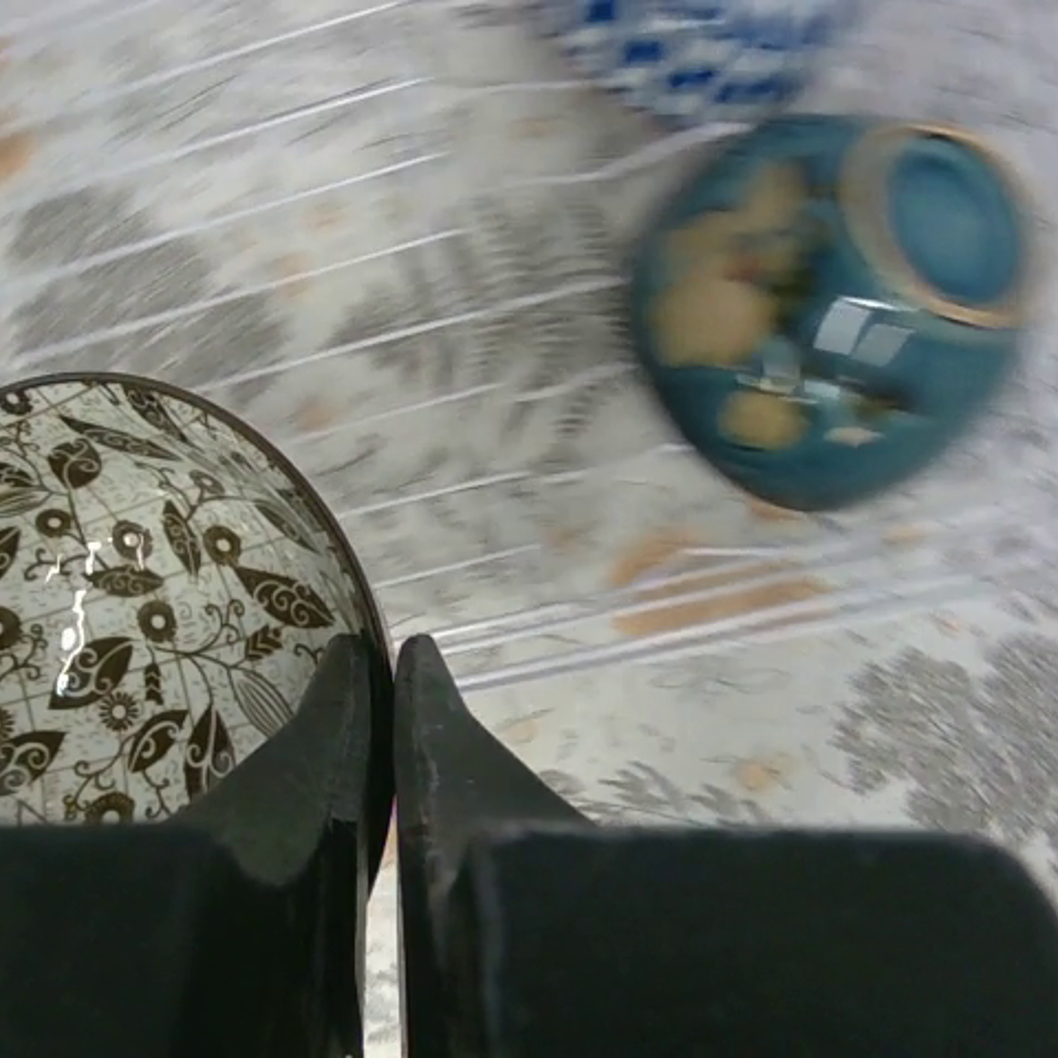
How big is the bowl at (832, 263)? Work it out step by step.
Physical size: about 10.2 cm
Opposite edges: (710, 163), (970, 423)
Apparent size = sqrt((970 - 710)^2 + (423 - 163)^2) = 368 px
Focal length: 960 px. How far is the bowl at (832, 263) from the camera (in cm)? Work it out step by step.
Distance = focal length * physical size / apparent size = 960 * 10.2 / 368 = 26.6 cm
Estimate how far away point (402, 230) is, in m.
0.379
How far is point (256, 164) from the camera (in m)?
0.387
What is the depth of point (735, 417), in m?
0.267
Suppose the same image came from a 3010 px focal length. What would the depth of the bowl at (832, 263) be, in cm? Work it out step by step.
Distance = focal length * physical size / apparent size = 3010 * 10.2 / 368 = 83.4 cm
